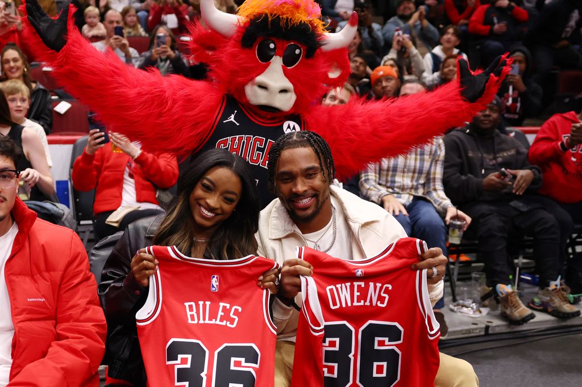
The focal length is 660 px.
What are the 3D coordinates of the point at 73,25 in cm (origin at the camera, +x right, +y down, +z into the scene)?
(-103, -80, 314)

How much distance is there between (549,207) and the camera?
16.2 feet

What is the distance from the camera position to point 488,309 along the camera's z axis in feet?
15.2

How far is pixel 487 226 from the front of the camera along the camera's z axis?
4.66 m

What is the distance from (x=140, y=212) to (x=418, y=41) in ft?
17.1

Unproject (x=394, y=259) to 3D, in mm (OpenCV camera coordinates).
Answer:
(358, 230, 2299)

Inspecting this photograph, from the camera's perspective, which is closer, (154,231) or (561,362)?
(154,231)

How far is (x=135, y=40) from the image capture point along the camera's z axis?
730 cm

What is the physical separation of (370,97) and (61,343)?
160 inches

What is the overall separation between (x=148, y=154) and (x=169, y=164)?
17 cm

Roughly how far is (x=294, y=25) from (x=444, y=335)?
7.10 feet

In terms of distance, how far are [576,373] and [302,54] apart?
2419 millimetres

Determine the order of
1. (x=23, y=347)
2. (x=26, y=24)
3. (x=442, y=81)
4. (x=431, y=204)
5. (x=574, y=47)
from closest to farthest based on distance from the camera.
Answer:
(x=23, y=347)
(x=26, y=24)
(x=431, y=204)
(x=442, y=81)
(x=574, y=47)

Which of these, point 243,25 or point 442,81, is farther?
point 442,81

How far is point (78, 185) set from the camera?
13.5 ft

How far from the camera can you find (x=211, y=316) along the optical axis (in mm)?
2236

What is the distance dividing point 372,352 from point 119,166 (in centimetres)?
251

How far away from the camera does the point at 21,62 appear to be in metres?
4.96

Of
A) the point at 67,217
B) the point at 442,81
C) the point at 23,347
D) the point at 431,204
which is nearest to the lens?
the point at 23,347

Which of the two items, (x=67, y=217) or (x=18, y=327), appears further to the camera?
(x=67, y=217)

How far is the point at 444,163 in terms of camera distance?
4.82 m

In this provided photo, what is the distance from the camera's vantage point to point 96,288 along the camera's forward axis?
2338mm

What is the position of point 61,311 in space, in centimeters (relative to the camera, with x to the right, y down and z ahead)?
(-77, 40, 222)
